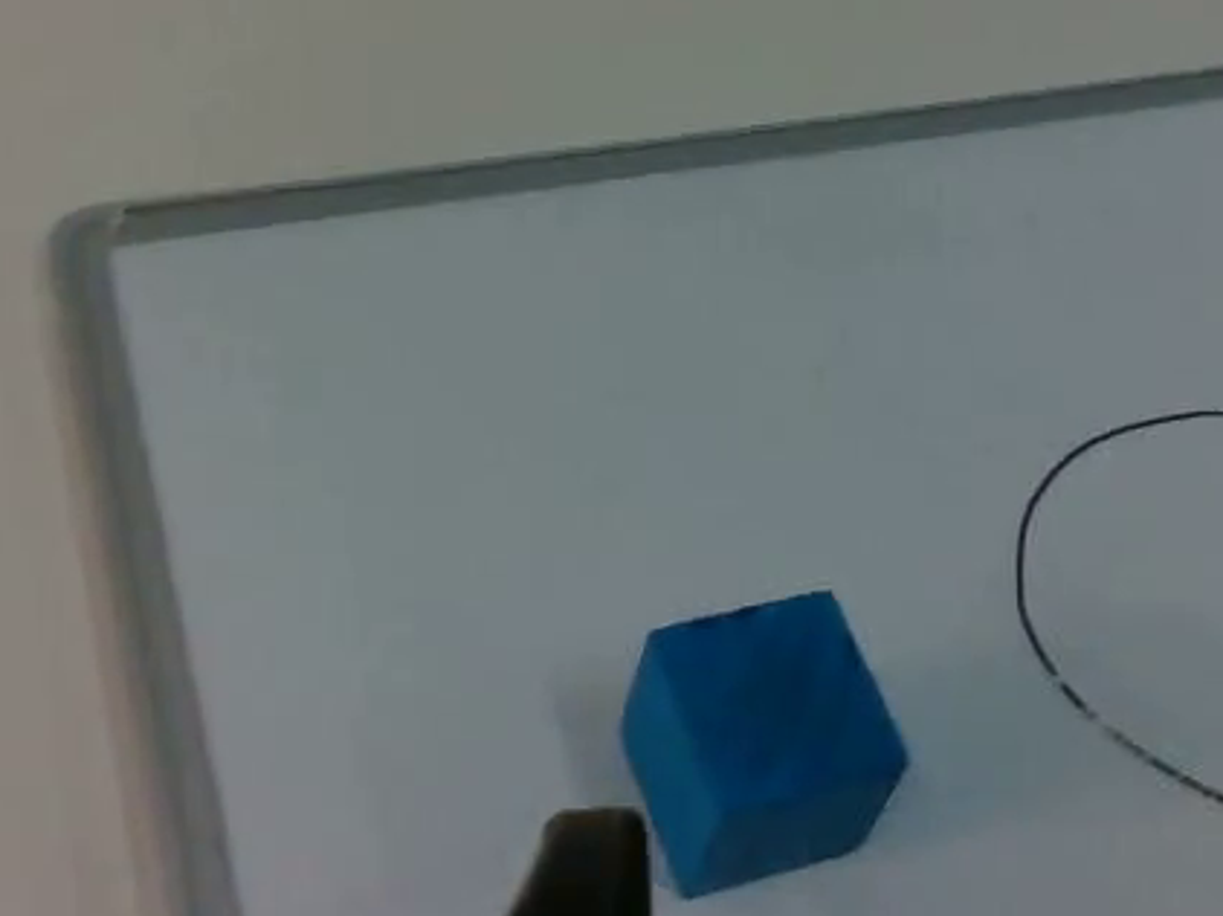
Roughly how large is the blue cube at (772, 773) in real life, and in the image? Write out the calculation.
Actual span ≈ 6.6 cm
Edges: (726, 612), (799, 866)
Span in the image = √((799 − 726)² + (866 − 612)²) = 264 px
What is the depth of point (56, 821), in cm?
42.3
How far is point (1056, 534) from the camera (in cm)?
52.2
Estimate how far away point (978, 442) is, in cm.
54.1
